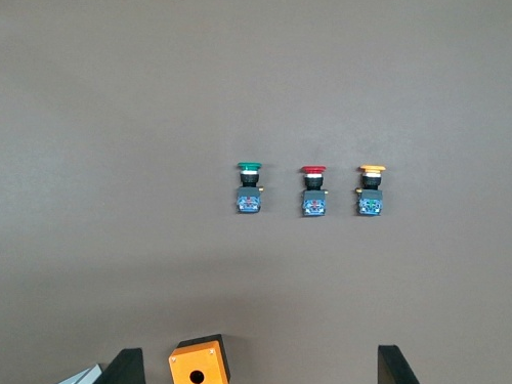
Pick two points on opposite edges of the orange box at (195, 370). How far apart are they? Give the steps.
True size ≈ 8.1 cm
Edges: (172, 376), (227, 364)
Size in the image = √((227 − 172)² + (376 − 364)²) = 56 px
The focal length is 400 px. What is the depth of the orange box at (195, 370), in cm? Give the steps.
Depth = focal length × true size / size in the image = 400 × 8.1 / 56 = 57.9 cm
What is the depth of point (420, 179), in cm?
63.8
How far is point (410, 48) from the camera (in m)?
0.63
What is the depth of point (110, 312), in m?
0.65
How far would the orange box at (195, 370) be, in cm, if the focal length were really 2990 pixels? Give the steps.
Depth = focal length × true size / size in the image = 2990 × 8.1 / 56 = 432.5 cm
